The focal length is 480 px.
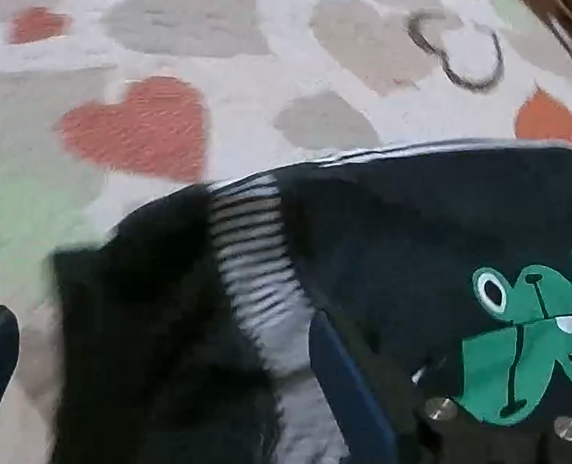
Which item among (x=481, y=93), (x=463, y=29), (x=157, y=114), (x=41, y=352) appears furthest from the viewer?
(x=463, y=29)

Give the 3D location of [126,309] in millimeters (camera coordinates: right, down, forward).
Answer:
(-68, 34, 198)

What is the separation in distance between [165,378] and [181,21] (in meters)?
0.265

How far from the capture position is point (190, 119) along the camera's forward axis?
0.938ft

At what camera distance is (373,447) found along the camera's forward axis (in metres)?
0.080

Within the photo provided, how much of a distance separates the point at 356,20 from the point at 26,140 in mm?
296

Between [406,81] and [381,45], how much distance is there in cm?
4.4

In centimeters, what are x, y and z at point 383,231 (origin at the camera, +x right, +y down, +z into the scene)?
(5.1, 0.0, 24.8)

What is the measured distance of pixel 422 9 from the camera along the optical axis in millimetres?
439

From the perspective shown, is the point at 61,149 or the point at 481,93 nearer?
the point at 61,149

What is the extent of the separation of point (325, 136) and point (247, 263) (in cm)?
12.2

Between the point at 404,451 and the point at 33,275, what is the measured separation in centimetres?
19.5

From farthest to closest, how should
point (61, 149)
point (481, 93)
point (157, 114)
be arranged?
point (481, 93) → point (157, 114) → point (61, 149)

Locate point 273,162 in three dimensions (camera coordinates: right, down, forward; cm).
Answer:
(-0.7, -4.1, 28.4)

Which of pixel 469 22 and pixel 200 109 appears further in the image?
pixel 469 22

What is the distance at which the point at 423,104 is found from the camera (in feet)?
1.168

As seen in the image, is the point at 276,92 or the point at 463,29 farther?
the point at 463,29

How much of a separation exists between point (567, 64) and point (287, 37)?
371 millimetres

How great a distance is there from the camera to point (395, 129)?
1.084ft

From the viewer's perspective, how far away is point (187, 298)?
0.681 ft

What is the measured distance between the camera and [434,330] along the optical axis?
8.91 inches

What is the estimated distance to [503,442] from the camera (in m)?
0.074

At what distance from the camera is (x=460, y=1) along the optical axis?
48.7 centimetres
